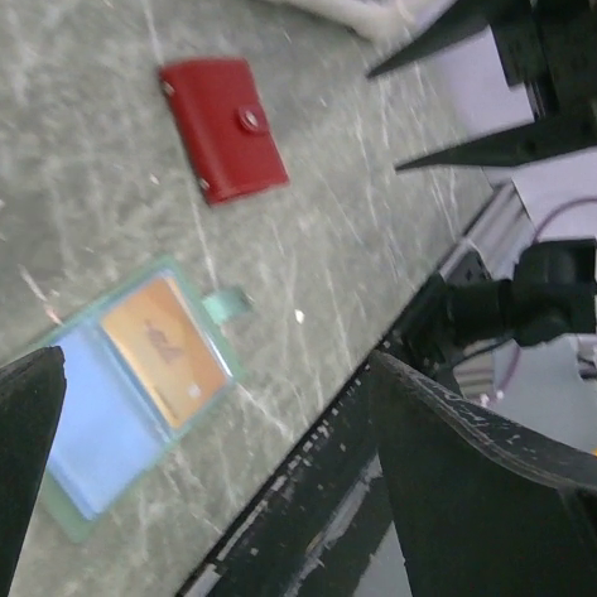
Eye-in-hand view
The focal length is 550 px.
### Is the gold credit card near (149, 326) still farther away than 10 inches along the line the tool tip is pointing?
no

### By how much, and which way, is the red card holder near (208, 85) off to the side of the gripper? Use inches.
I'd say 0.7 inches left.

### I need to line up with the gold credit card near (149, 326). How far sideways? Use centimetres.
Should be 5.0 centimetres left.

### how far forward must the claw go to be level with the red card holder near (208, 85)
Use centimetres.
Around 29.1 centimetres forward.

